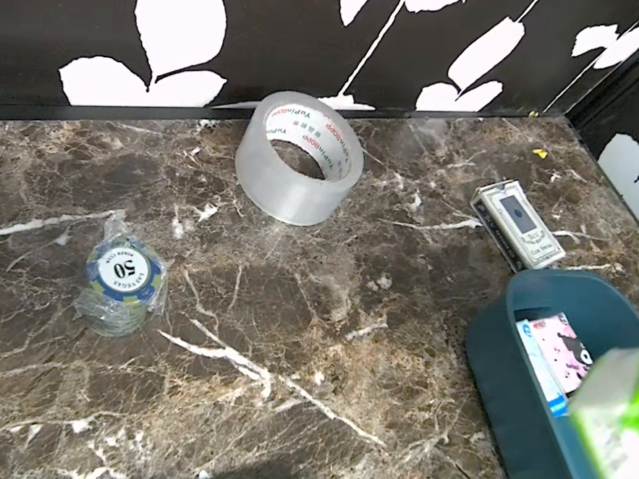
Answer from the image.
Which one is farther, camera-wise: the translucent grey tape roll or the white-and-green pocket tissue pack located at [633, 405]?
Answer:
the translucent grey tape roll
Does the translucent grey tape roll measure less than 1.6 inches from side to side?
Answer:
no
